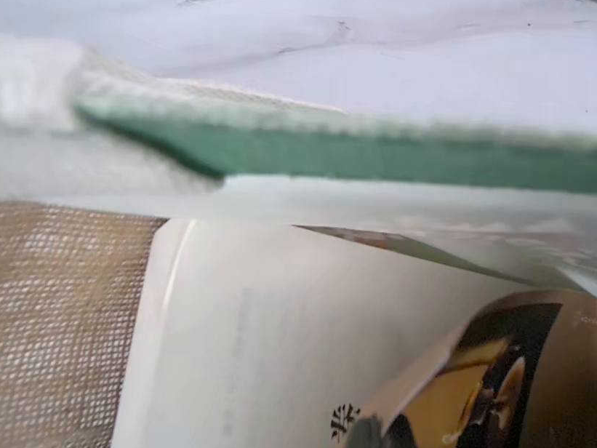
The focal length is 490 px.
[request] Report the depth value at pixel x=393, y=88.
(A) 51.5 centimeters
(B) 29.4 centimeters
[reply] B
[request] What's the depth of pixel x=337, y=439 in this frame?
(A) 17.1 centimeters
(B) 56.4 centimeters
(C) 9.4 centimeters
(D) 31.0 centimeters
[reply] A
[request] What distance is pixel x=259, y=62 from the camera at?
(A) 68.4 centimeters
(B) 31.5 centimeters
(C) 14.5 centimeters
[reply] B
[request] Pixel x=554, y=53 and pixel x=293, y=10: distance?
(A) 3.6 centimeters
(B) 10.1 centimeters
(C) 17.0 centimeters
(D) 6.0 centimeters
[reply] C
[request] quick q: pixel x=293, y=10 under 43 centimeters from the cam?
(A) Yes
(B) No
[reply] A
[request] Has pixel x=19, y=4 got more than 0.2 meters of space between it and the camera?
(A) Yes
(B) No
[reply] A
